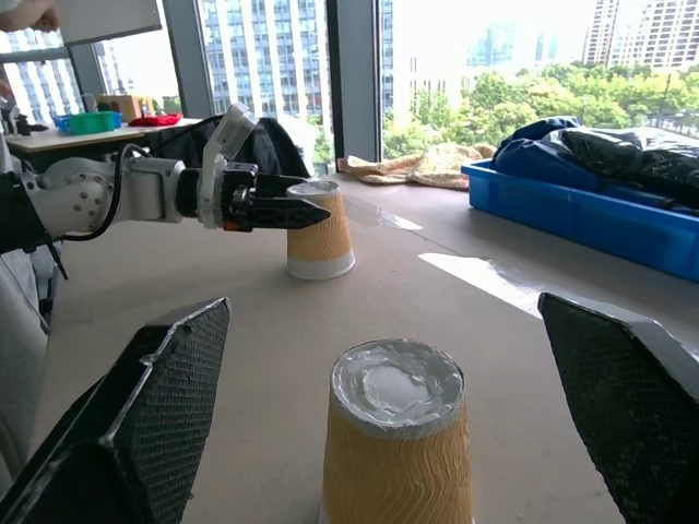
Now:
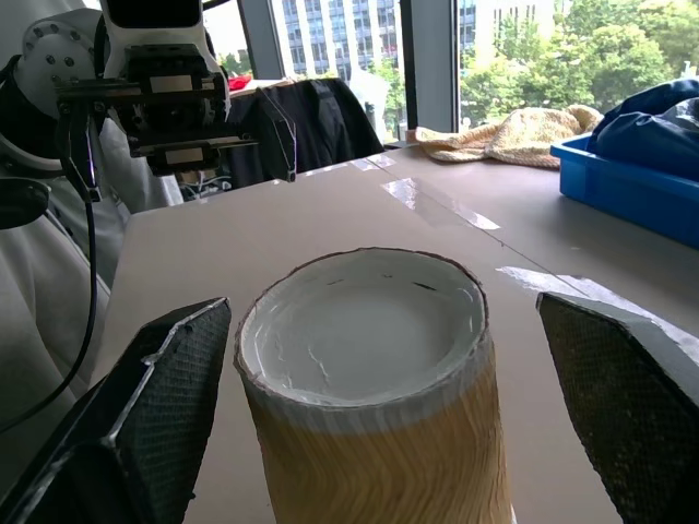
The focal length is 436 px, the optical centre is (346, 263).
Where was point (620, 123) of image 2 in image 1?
[512, 147]
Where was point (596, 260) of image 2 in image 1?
[499, 247]
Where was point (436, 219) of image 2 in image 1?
[368, 222]
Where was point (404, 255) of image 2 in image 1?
moved
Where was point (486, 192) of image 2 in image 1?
[409, 205]
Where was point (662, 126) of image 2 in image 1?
[541, 148]
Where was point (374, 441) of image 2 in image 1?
moved
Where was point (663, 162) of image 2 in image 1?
[543, 174]
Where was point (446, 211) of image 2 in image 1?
[376, 217]
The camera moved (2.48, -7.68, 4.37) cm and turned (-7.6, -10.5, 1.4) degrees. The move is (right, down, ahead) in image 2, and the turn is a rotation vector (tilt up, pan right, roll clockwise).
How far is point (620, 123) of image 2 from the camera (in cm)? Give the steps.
In image 1: (512, 147)
Lens distortion: small
Without the rotation = (512, 147) rotated by (7.6, 10.5, -1.4) degrees = (619, 62)
Disparity in y = 62 - 123 = -61 px
Pixels from centre = 62 - 263 = -201 px
Depth = (focal length × move down - pixels from centre × move ahead) / disparity = (436 × (-7.68) - (-201) × 4.37) / (-61) = (-3348.48 - (-878.37)) / (-61) = -2470.11 / (-61) = 40.5 cm
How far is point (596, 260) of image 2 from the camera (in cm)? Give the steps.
In image 1: (499, 247)
Lens distortion: small
Without the rotation = (499, 247) rotated by (7.6, 10.5, -1.4) degrees = (598, 179)
Disparity in y = 179 - 260 = -81 px
Pixels from centre = 179 - 263 = -84 px
Depth = (focal length × move down - pixels from centre × move ahead) / disparity = (436 × (-7.68) - (-84) × 4.37) / (-81) = (-3348.48 - (-367.08)) / (-81) = -2981.4 / (-81) = 36.8 cm
